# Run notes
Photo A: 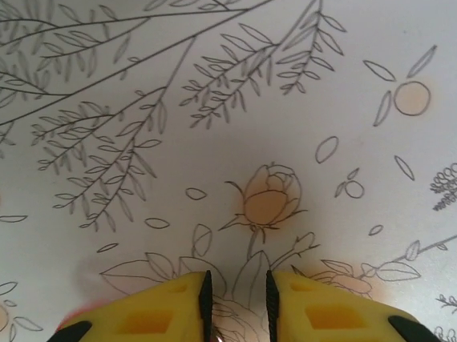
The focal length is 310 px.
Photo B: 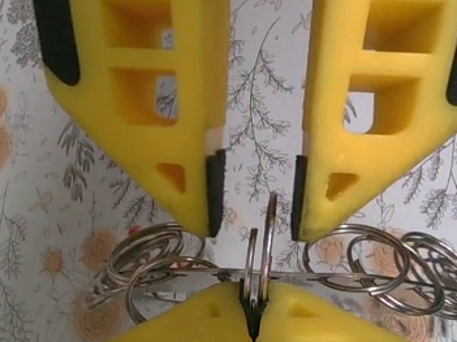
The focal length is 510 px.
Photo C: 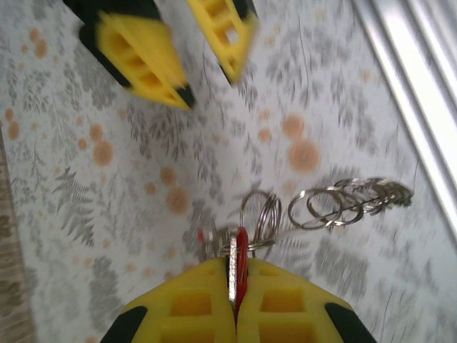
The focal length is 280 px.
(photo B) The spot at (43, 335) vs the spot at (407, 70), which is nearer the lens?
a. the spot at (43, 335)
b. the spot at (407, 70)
b. the spot at (407, 70)
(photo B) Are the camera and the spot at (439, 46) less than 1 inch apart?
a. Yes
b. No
b. No
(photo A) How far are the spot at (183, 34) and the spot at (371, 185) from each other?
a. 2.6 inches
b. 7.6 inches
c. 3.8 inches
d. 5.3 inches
a. 2.6 inches
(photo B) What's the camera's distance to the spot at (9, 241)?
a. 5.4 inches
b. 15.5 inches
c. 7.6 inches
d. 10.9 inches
b. 15.5 inches
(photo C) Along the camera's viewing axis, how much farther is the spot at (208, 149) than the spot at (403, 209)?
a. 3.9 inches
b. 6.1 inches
a. 3.9 inches
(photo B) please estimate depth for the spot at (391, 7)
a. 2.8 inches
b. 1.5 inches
a. 2.8 inches
